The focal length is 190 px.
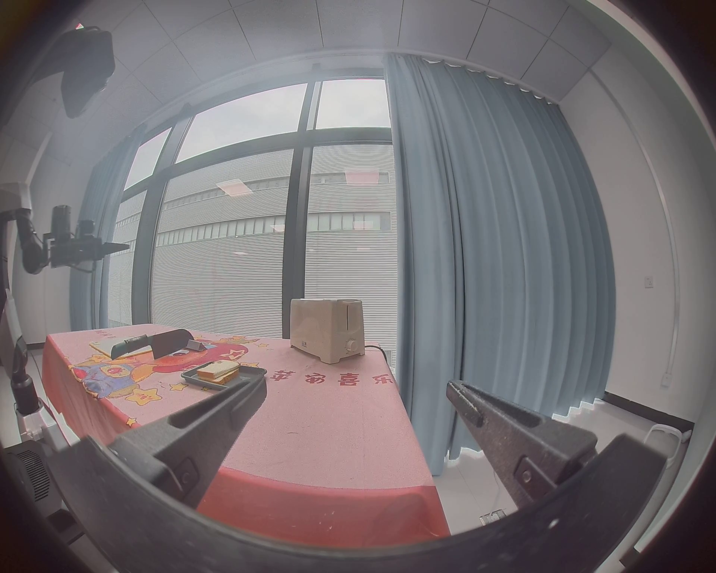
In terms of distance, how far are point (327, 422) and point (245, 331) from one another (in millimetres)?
1052

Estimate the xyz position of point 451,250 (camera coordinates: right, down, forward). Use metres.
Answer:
(0.401, -0.152, 0.763)

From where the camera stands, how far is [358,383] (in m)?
0.354

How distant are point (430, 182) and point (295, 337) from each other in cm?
83.4

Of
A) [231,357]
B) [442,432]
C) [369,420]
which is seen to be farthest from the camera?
[442,432]

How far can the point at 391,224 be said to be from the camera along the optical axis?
1019 millimetres

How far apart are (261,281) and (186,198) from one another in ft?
3.452

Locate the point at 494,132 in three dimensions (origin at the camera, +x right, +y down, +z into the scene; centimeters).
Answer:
(86.3, -96.6, 84.9)

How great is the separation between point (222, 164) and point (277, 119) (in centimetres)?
53.4

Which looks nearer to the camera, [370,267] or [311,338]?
[311,338]

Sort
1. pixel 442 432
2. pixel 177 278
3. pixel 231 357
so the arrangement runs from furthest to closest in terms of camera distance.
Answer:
1. pixel 177 278
2. pixel 442 432
3. pixel 231 357

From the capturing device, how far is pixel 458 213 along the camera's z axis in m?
0.833

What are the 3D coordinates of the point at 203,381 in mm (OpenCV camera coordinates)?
(-278, 171, 276)

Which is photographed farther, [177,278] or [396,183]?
[177,278]

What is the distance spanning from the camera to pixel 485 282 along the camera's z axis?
0.828 metres

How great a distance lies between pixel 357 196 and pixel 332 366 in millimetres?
915

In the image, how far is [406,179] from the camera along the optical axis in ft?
2.831

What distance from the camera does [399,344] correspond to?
843 millimetres

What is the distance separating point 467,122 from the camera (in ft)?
2.828

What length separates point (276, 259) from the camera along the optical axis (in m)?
1.062

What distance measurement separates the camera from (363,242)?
1025 mm

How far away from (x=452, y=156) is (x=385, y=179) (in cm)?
39.3

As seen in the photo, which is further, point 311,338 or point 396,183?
point 396,183
